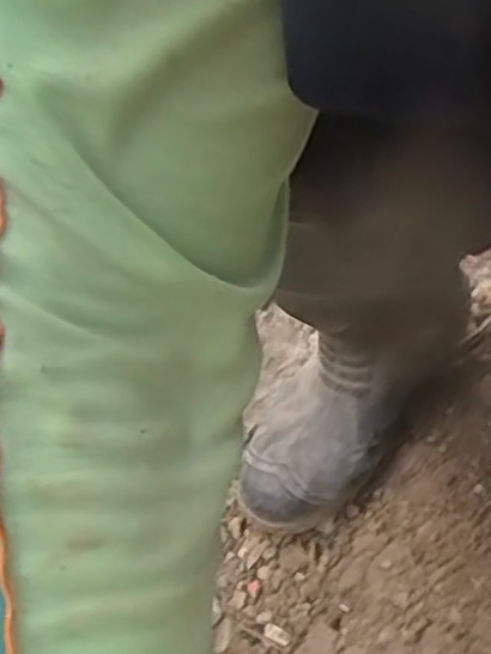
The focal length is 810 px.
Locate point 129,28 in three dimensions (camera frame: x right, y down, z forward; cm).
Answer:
(-2.7, -7.0, 20.7)

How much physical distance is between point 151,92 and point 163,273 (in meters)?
0.046

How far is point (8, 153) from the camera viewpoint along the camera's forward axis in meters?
0.230

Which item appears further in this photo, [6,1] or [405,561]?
[405,561]

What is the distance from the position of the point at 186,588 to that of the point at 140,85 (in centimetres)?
14.0

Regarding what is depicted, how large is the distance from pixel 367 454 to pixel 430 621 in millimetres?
142

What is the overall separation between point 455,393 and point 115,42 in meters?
0.535

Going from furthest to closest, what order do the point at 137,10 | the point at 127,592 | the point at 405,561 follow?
the point at 405,561 > the point at 127,592 > the point at 137,10

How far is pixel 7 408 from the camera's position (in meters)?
0.224

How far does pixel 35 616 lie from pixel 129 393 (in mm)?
67

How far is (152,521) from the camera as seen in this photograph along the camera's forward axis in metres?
0.233

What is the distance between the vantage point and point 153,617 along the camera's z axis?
0.229 metres

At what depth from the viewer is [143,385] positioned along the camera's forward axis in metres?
0.241

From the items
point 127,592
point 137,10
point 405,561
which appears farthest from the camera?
point 405,561

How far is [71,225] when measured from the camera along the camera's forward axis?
22.6 cm

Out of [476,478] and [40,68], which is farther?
[476,478]

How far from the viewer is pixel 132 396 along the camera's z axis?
0.238 m

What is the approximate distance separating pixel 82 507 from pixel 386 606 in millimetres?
390

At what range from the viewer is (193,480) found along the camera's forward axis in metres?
0.248

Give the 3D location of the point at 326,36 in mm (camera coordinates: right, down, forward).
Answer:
(20, -69, 207)

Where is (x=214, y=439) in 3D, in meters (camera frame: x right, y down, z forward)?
(-0.010, 0.037, 0.261)

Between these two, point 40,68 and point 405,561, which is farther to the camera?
point 405,561

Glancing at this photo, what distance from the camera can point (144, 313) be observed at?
0.240 m
